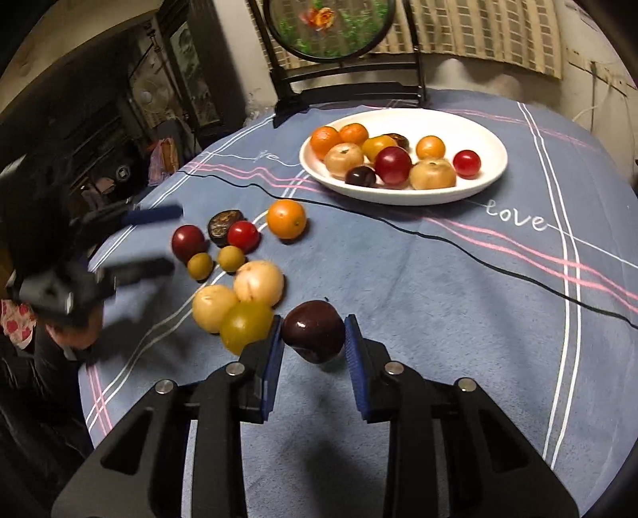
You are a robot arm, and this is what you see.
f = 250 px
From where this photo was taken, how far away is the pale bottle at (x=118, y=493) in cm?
There isn't a pale bottle in this view.
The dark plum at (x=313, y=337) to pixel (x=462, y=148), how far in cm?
Straight line: 30.1 centimetres.
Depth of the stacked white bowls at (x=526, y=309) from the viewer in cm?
I'd need a view that shows the stacked white bowls, and this one doesn't.
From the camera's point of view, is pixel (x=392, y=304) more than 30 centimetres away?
Nope
